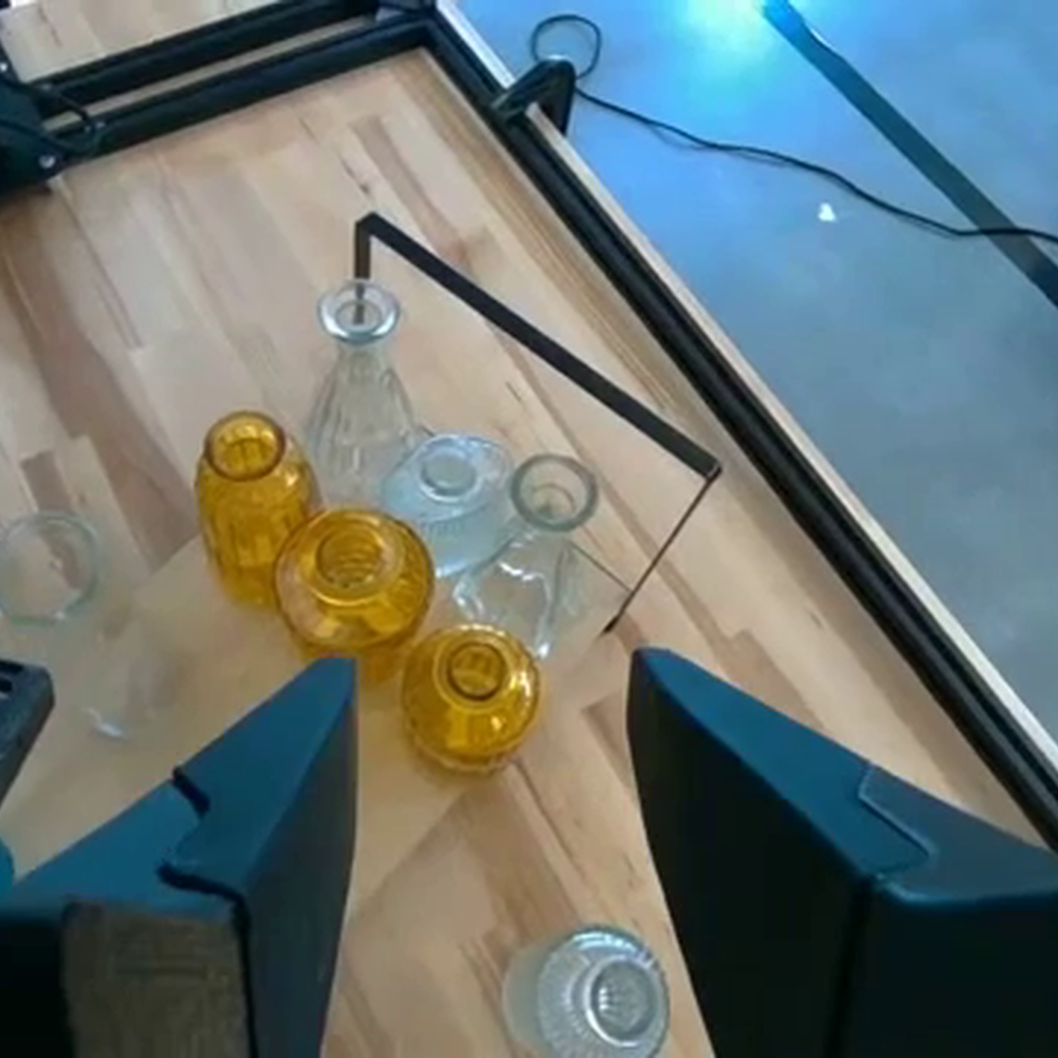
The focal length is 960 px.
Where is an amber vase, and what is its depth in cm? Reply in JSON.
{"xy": [351, 568], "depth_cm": 41.6}
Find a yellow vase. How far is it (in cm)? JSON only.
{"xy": [254, 483], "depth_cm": 42.2}
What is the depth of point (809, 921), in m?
0.066
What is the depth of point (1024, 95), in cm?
203.3
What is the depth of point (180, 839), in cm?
6.4
